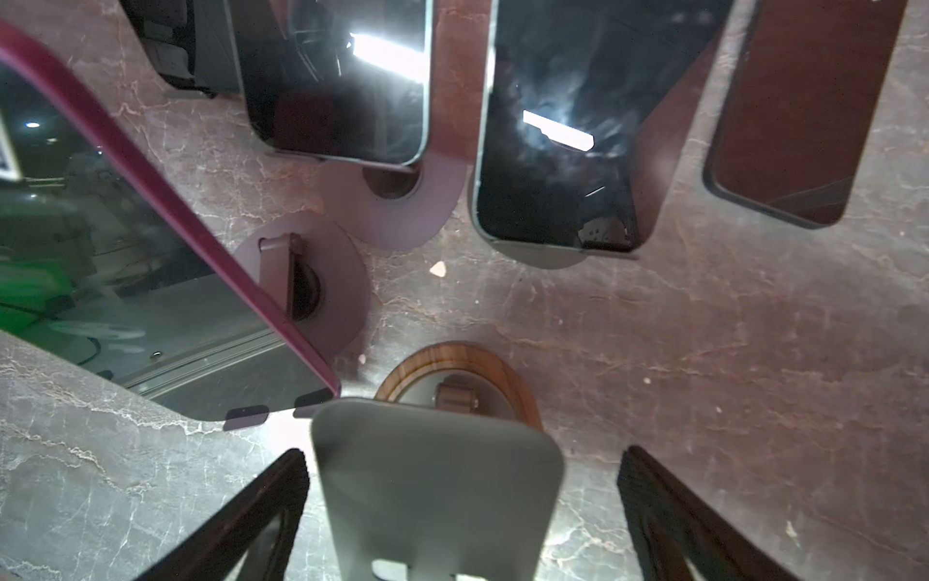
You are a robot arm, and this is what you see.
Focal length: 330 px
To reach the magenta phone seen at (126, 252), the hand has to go left.
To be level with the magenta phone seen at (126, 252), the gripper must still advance 15 millimetres.
